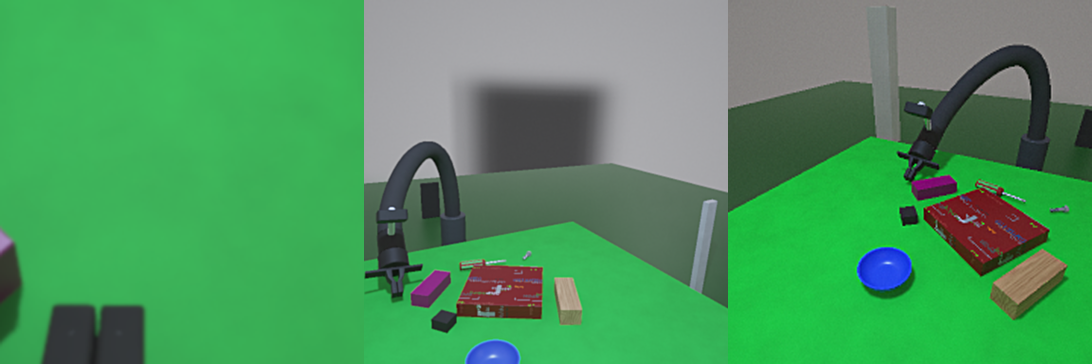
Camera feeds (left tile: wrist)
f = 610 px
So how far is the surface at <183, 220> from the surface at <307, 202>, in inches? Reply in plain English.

Estimated: 1.7 inches.

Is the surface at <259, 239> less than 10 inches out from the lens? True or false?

True.

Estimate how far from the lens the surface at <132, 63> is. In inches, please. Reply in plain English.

8.6 inches from the camera.

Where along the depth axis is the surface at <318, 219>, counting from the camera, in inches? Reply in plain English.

The surface at <318, 219> sits about 7.9 inches away.

